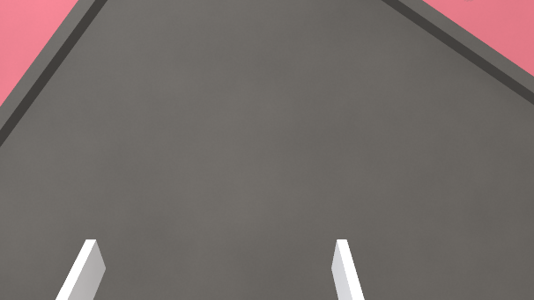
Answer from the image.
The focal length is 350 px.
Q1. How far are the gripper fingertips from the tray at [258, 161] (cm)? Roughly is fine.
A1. Close to 4 cm.

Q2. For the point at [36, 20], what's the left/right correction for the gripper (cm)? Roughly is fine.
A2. Probably 9 cm to the left.

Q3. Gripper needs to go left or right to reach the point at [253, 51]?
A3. Right.

